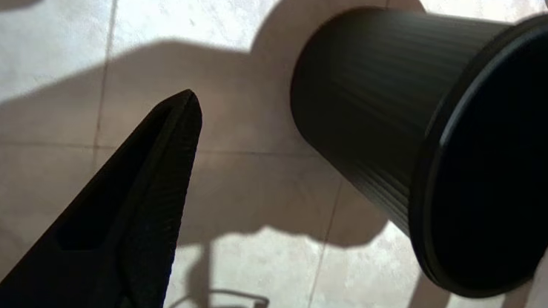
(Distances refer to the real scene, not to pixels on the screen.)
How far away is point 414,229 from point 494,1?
0.444 m

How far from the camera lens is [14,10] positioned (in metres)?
0.432

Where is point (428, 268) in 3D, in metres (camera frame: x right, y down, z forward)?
(0.125, 0.092, 0.381)

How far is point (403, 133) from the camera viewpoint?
362 millimetres

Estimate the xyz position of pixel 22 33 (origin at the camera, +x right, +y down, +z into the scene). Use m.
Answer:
(-0.213, -0.104, 0.440)

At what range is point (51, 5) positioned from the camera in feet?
1.453

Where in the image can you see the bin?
(461, 146)

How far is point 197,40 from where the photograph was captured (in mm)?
506

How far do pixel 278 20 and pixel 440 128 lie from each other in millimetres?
272

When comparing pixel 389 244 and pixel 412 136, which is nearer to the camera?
pixel 412 136

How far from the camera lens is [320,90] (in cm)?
50.6

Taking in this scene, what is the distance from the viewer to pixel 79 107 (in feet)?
1.566

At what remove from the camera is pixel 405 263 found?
764 millimetres

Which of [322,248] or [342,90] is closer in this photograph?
[342,90]

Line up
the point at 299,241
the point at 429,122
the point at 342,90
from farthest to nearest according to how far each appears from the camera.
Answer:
the point at 299,241, the point at 342,90, the point at 429,122

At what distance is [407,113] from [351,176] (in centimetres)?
13.1

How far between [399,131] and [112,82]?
0.282 m

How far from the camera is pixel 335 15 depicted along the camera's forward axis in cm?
56.0
